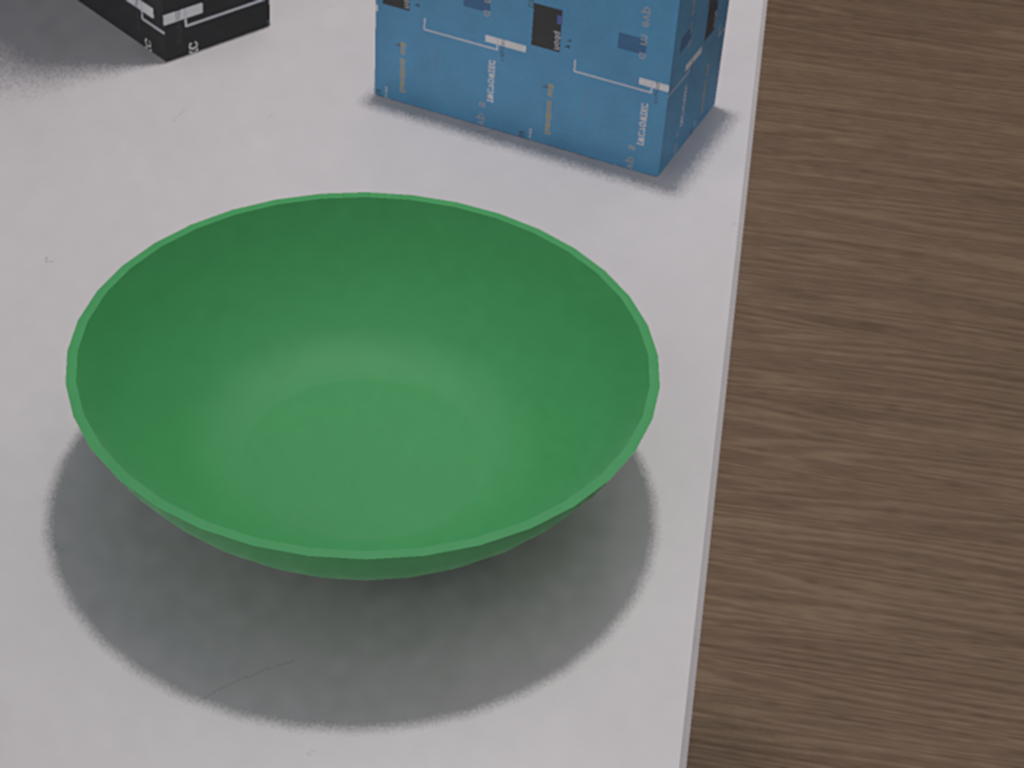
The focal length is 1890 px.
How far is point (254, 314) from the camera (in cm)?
61.1
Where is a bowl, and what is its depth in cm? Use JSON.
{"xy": [362, 382], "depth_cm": 60.9}
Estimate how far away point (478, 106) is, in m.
0.739
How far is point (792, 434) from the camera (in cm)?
194.9
